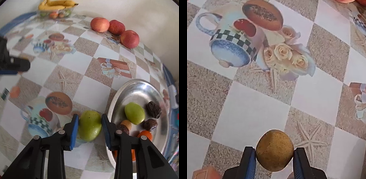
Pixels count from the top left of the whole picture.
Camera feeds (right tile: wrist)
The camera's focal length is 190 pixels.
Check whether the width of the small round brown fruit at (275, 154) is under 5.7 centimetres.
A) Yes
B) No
A) Yes
